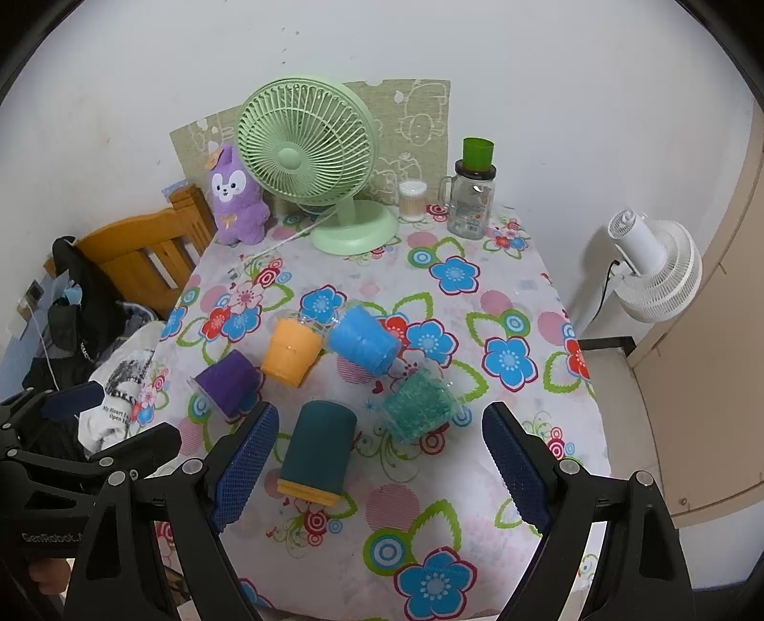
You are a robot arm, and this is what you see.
The image puts the green desk fan at (x=306, y=134) at a depth of 30.0 centimetres.
Side to side, the width of the orange cup at (x=295, y=346) is about 6.0 centimetres.
